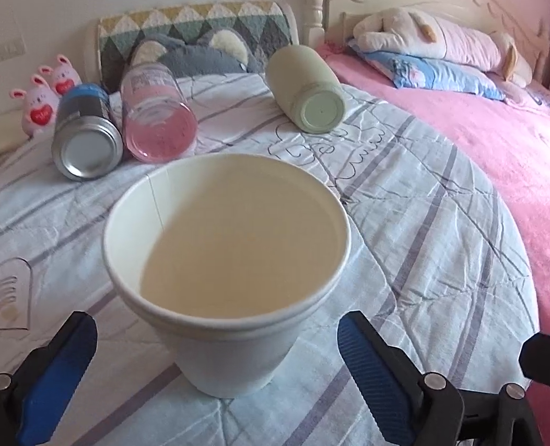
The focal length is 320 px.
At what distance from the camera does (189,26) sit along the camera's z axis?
910mm

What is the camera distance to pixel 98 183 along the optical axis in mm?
248

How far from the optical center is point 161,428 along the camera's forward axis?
11.8 centimetres

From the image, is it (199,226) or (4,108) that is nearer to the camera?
(199,226)

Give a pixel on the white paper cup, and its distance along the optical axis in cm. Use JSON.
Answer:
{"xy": [230, 271], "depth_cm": 12.7}

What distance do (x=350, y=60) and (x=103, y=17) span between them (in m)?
0.949

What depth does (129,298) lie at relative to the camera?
71 millimetres

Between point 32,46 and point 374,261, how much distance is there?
1456 mm

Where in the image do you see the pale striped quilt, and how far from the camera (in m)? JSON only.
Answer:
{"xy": [421, 216], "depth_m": 0.238}

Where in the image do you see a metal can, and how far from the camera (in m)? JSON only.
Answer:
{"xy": [86, 133], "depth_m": 0.227}

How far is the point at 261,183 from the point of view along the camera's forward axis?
0.384 ft

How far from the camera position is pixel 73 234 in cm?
20.1

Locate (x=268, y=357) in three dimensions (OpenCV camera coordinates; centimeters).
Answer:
(-0.1, 4.3, 9.7)

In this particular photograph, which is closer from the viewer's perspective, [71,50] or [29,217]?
[29,217]

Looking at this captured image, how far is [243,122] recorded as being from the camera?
0.345 metres

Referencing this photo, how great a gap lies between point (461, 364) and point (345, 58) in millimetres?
1234

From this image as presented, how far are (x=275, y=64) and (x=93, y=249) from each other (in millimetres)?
285

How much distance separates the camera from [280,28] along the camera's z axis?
988 millimetres

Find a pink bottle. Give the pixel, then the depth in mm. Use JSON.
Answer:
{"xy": [157, 117], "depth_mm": 254}

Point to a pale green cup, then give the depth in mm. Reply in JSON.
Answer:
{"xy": [306, 96], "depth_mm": 303}

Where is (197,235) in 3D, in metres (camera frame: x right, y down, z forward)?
(-0.030, 0.005, 0.121)

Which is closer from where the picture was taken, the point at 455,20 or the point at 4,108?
the point at 4,108
